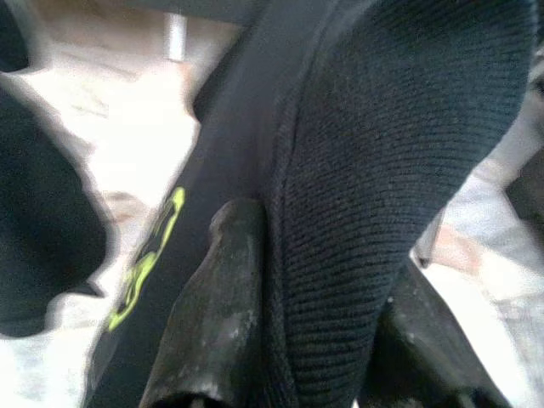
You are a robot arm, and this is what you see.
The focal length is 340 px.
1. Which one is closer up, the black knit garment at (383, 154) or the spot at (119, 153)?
The black knit garment at (383, 154).
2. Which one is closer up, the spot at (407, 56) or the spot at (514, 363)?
The spot at (407, 56).
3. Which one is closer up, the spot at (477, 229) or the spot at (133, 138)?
The spot at (133, 138).
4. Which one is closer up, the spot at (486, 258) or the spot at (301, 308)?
The spot at (301, 308).
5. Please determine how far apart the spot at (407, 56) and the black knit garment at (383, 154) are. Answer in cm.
Roughly 2.0 cm.
